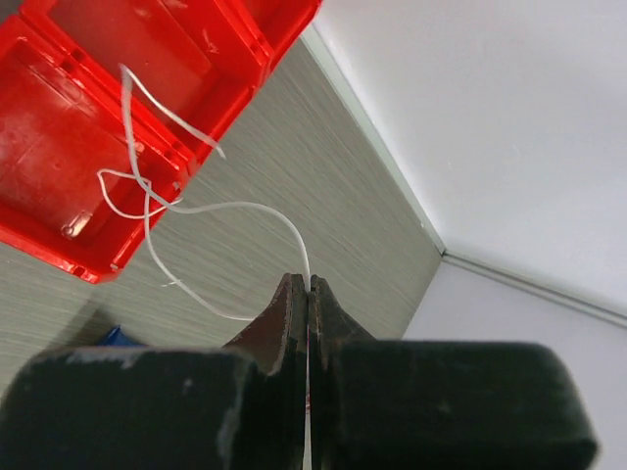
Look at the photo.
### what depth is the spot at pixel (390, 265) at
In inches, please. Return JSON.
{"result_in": 31.5}

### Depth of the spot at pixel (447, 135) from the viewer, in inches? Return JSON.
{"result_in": 22.1}

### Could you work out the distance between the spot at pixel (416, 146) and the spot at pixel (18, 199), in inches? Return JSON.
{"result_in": 21.0}

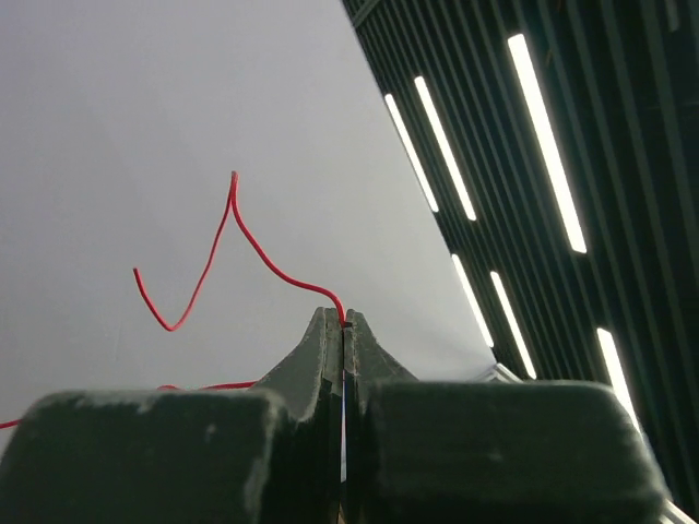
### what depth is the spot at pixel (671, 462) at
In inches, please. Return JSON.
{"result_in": 99.4}

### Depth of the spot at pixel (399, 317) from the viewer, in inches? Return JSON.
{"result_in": 32.5}

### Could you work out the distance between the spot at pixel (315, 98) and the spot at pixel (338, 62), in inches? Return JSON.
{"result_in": 2.7}

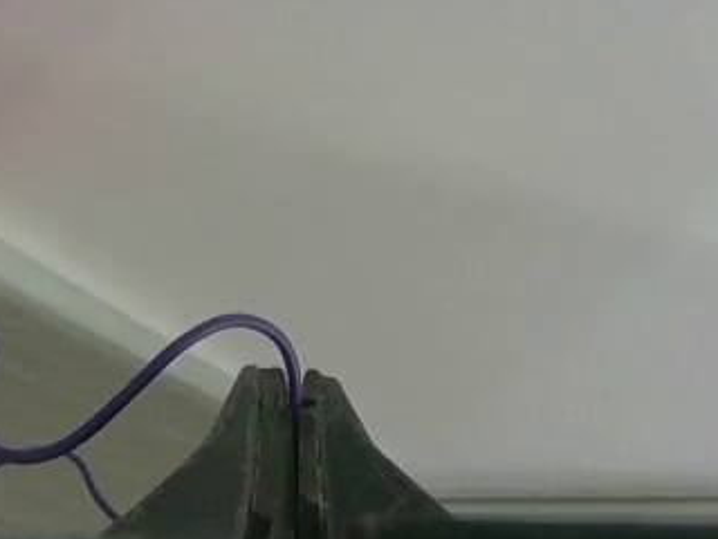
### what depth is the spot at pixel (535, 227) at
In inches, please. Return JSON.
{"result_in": 19.6}

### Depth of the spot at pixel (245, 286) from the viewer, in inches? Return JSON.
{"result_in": 23.7}

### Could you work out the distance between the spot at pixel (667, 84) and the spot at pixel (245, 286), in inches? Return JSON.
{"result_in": 12.4}

